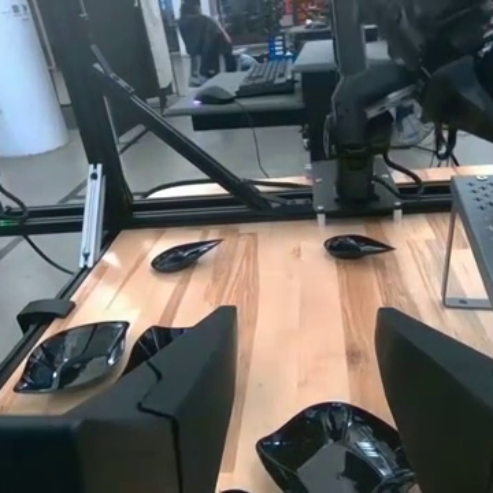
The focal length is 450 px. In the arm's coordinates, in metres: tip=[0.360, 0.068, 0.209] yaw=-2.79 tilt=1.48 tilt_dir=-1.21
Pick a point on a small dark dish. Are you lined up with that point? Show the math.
Small dark dish: at (74, 360)
Going straight down, the gripper lands: below the picture
Gap right in the picture ≈ -0.212 m
Gap up in the picture ≈ 0.237 m
Picture right, in the arm's axes = (cos(yaw), sin(yaw)) = (cos(-2.79), sin(-2.79)) = (-0.939, -0.344)
Picture up, in the arm's axes = (-sin(yaw), cos(yaw)) = (0.344, -0.939)
Move = gap right × picture right + gap up × picture up = -0.212 × (-0.939, -0.344) + 0.237 × (0.344, -0.939) = (0.281, -0.150) m
Target = tip + move = (0.360, 0.068) + (0.281, -0.150) = (0.641, -0.082) m
Distance to move = √(0.281² + (-0.150)²) = 0.319 m
Lined up (within 0.02 m)? 0.319 ≥ 0.02, so no
